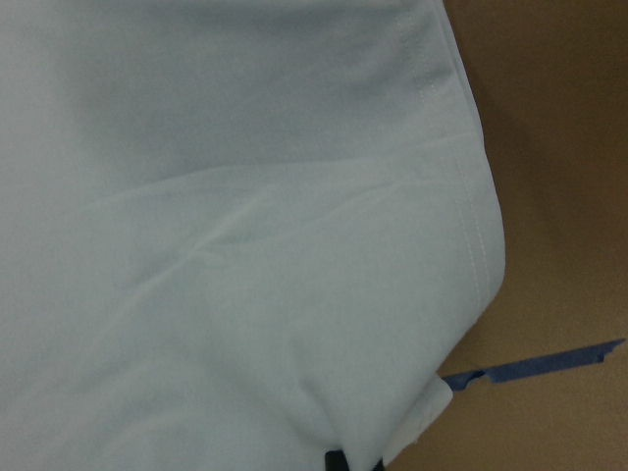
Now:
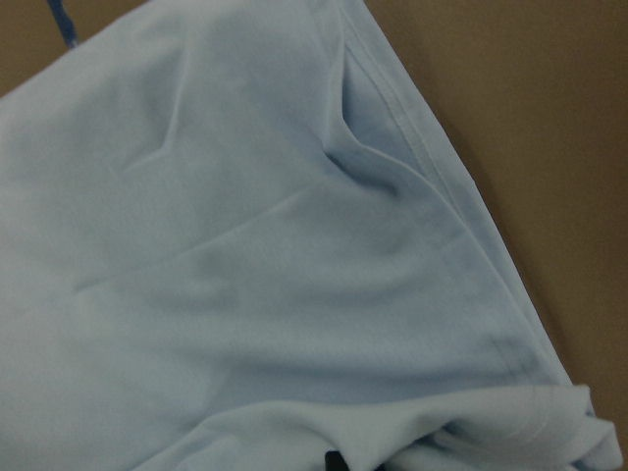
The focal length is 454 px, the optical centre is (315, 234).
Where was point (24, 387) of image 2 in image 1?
out of view
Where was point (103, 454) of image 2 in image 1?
out of view
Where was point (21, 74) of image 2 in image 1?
out of view
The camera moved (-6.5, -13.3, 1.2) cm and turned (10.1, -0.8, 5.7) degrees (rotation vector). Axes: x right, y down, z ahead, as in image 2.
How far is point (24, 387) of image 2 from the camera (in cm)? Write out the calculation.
Same point in image 1: out of view, so can't triangulate
Depth by eye ~ 27.9 cm
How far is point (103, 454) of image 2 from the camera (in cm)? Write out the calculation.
Same point in image 1: out of view, so can't triangulate
Depth by eye ~ 27.0 cm
